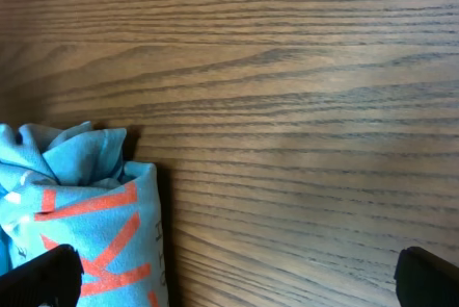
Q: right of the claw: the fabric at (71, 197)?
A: No
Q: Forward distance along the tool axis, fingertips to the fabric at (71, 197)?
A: 9.0 centimeters
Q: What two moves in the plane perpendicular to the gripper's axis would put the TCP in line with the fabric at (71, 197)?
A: Left 9.7 centimeters, then down 3.9 centimeters
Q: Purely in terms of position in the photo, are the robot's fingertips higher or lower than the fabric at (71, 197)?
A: Lower
